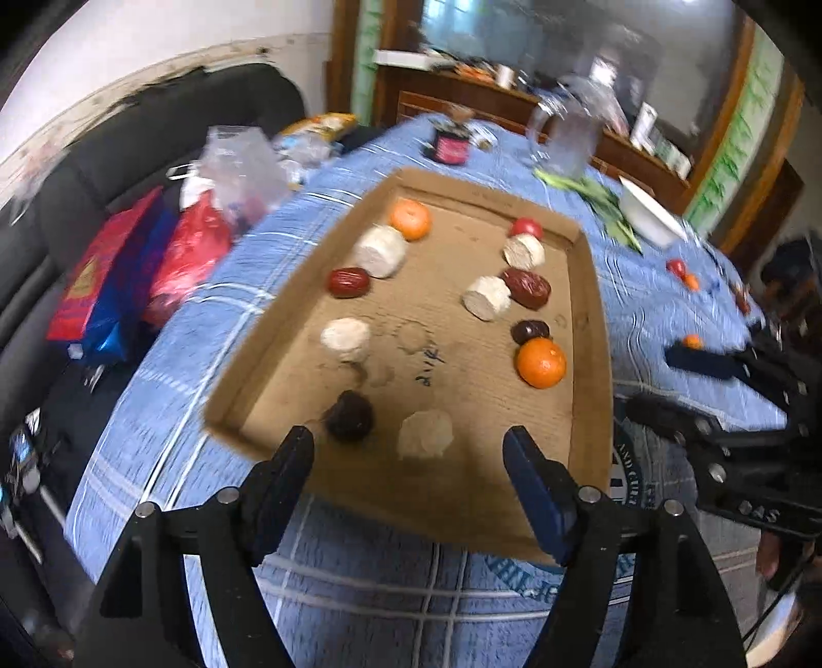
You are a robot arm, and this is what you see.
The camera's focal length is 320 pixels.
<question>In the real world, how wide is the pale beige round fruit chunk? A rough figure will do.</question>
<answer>1 in</answer>
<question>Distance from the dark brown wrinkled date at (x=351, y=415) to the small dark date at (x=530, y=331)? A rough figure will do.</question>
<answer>5 in</answer>
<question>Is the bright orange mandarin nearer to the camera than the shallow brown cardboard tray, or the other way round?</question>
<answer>the bright orange mandarin</answer>
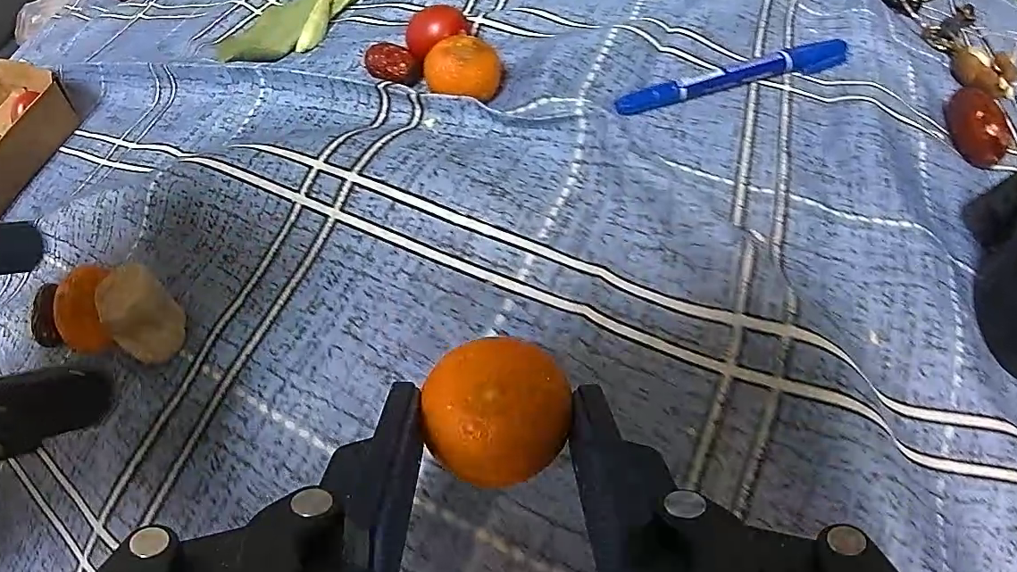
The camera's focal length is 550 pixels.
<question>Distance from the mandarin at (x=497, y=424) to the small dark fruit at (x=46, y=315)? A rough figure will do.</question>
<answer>8 in</answer>
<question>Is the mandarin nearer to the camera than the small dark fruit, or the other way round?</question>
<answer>the mandarin</answer>
